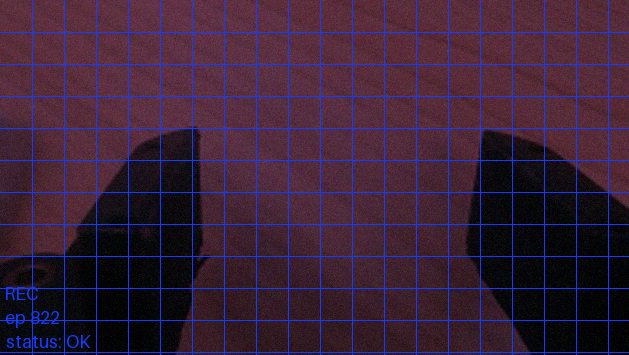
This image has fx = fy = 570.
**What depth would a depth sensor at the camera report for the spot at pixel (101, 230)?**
65 mm.

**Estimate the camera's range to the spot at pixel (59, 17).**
142 mm.

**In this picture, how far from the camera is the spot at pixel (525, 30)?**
145 mm.

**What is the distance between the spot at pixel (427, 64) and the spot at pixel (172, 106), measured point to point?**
62 mm.

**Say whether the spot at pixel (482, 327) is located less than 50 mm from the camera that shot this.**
No.

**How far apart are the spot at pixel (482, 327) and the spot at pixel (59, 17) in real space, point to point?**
124 mm.

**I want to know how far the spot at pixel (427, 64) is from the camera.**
139 mm.

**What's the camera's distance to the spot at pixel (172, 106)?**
131 mm.

